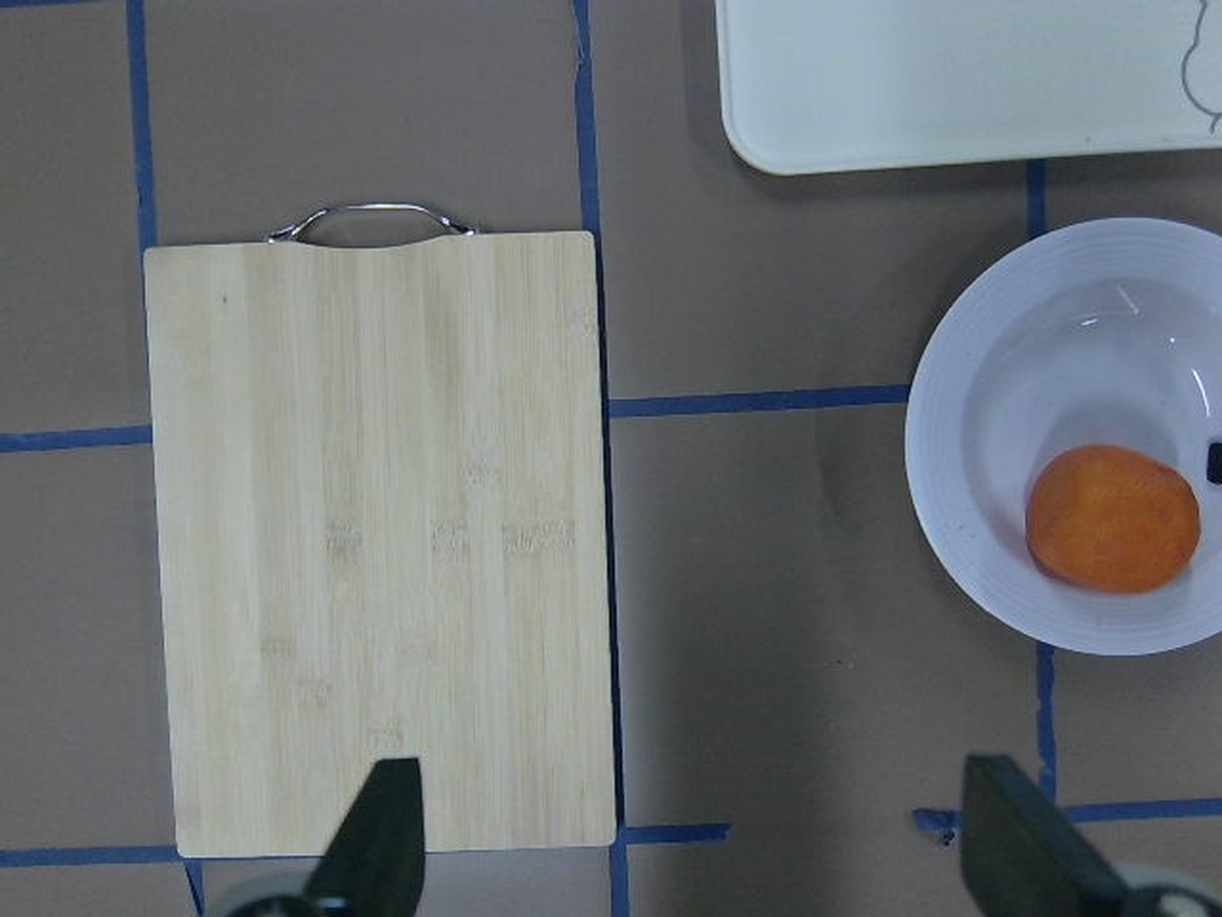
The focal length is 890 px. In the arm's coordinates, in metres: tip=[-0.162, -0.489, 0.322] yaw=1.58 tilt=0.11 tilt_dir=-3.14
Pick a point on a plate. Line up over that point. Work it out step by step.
Plate: at (1083, 339)
Where the gripper would land: (644, 565)
Gap right in the image ≈ 0.235 m
Gap up in the image ≈ 0.118 m
Image right, in the arm's axes = (cos(yaw), sin(yaw)) = (cos(1.58), sin(1.58)) = (-0.009, 1.000)
Image up, in the arm's axes = (-sin(yaw), cos(yaw)) = (-1.000, -0.009)
Move = gap right × image right + gap up × image up = 0.235 × (-0.009, 1.000) + 0.118 × (-1.000, -0.009) = (-0.120, 0.234) m
New position = tip + move = (-0.162, -0.489) + (-0.120, 0.234) = (-0.282, -0.255) m
Length of the move = √((-0.120)² + 0.234²) = 0.263 m
Lined up before the move (within 0.02 m)? 0.263 ≥ 0.02, so no
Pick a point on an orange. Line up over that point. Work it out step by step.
Orange: at (1114, 516)
Where the gripper would land: (644, 565)
Gap right in the image ≈ 0.223 m
Gap up in the image ≈ 0.027 m
Image right, in the arm's axes = (cos(yaw), sin(yaw)) = (cos(1.58), sin(1.58)) = (-0.009, 1.000)
Image up, in the arm's axes = (-sin(yaw), cos(yaw)) = (-1.000, -0.009)
Move = gap right × image right + gap up × image up = 0.223 × (-0.009, 1.000) + 0.027 × (-1.000, -0.009) = (-0.029, 0.223) m
New position = tip + move = (-0.162, -0.489) + (-0.029, 0.223) = (-0.191, -0.266) m
Length of the move = √((-0.029)² + 0.223²) = 0.225 m
Lined up before the move (within 0.02 m)? 0.225 ≥ 0.02, so no
